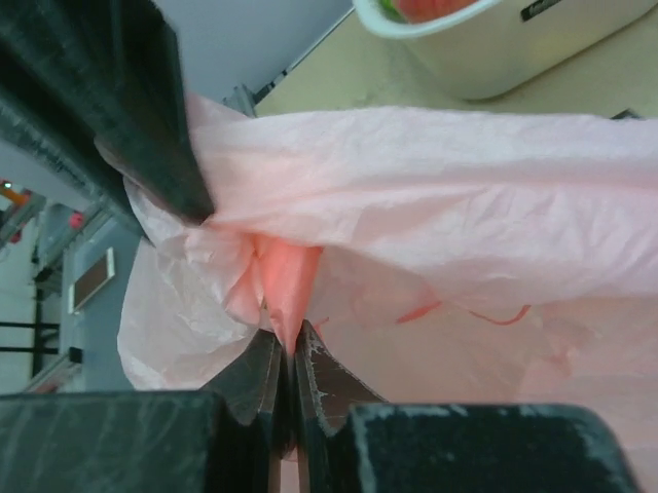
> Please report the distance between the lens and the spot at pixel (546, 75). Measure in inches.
About 18.5 in from the camera.
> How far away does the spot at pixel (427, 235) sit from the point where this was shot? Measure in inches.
The camera is 4.9 in from the spot at pixel (427, 235).
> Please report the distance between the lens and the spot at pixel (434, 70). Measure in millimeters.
Approximately 470 mm.
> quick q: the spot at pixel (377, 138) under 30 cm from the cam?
yes
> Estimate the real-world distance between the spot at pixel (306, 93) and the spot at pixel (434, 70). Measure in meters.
Estimated: 0.273 m.
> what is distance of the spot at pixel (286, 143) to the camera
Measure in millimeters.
131 mm, roughly.
